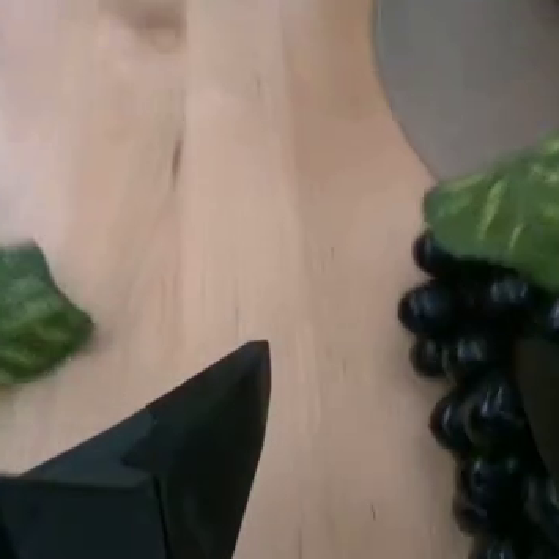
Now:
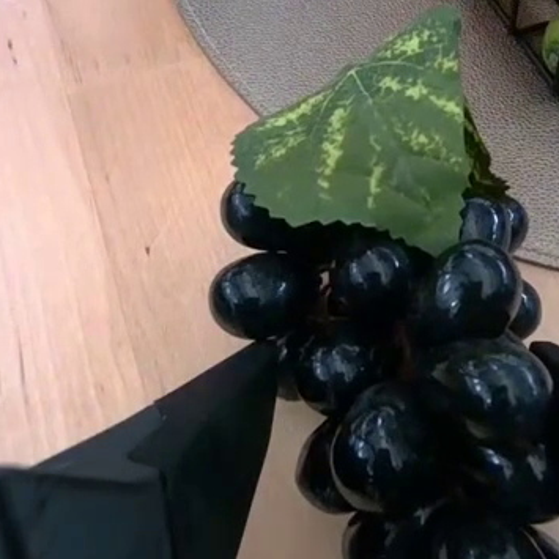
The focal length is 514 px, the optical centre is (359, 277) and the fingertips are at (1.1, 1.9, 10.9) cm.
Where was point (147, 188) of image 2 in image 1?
[338, 205]
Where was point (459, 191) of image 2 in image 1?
out of view
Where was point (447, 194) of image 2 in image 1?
out of view
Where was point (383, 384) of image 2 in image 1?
[503, 375]
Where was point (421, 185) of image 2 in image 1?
[547, 243]
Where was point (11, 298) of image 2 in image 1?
[235, 272]
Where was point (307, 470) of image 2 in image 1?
[436, 425]
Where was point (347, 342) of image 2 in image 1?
[481, 336]
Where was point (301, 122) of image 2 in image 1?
[471, 190]
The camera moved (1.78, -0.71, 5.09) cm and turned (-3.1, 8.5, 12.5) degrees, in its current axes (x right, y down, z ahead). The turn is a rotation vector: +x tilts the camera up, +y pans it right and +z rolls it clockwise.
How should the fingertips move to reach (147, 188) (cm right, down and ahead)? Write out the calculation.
Match in image 1: (338, 205)
Lens distortion: small
Corrected for the turn = (338, 205) rotated by (3.1, -8.5, -12.5) degrees = (242, 190)
Shift in x = 242 − 147 = 95 px
Pixels from centre = 242 − 359 = -117 px
Depth = (focal length × move right − pixels from centre × move ahead) ÷ shift = (514 × 1.78 − (-117) × 5.09) ÷ 95 = (914.92 − (-595.53)) ÷ 95 = 1510.45 ÷ 95 = 15.9 cm
Right of the camera = (x − centre x) × depth ÷ focal length = (147 − 359) × 15.9 ÷ 514 = -6.6 cm
Down from the camera = (y − centre y) × depth ÷ focal length = (188 − 277) × 15.9 ÷ 514 = -2.8 cm
From the fingertips = (right, down, depth) − fingertips = (-6.6, -2.8, 15.9) − (1.1, 1.9, 10.9) = (-7.7, -4.7, 5.0) cm
Between the fingers? no
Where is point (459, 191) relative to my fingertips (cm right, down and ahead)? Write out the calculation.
Match in image 1: out of view, so can't triangulate
Depth by eye ≈ 9.4 cm
Right of the camera = (x − centre x) × depth ÷ focal length = (459 − 359) × 9.4 ÷ 514 = 1.8 cm
Down from the camera = (y − centre y) × depth ÷ focal length = (191 − 277) × 9.4 ÷ 514 = -1.6 cm
From the fingertips = (right, down, depth) − fingertips = (1.8, -1.6, 9.4) − (1.1, 1.9, 10.9) = (0.7, -3.5, -1.5) cm
Between the fingers? no
